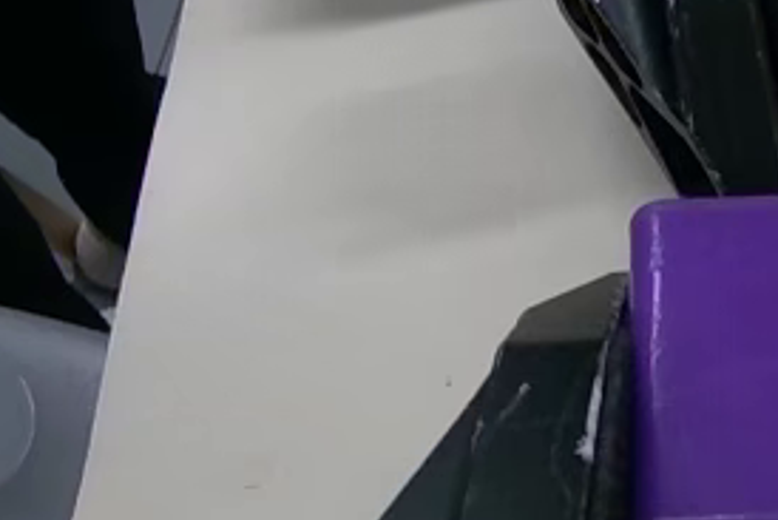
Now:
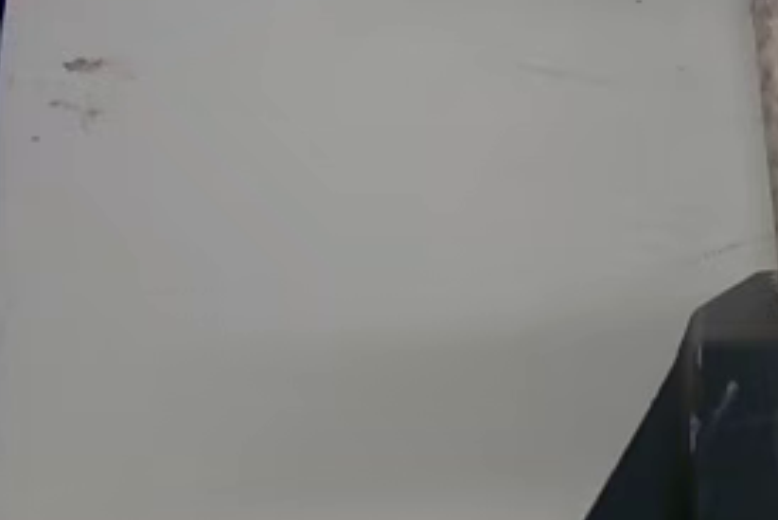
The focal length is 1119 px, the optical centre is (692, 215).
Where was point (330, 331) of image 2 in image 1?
out of view
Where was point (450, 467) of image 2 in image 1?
out of view
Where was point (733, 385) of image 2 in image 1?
on the gripper
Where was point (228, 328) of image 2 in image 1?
out of view
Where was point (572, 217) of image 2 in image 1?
out of view
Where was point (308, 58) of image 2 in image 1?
out of view
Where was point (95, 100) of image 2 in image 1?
out of view
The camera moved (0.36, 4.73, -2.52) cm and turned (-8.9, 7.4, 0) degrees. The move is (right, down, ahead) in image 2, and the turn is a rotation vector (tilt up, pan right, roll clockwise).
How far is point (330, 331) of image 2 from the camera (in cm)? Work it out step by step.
Match in image 1: out of view, so can't triangulate
Estimated depth ≈ 10.5 cm
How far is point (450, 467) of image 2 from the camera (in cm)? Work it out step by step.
Match in image 1: out of view, so can't triangulate
Estimated depth ≈ 9.8 cm
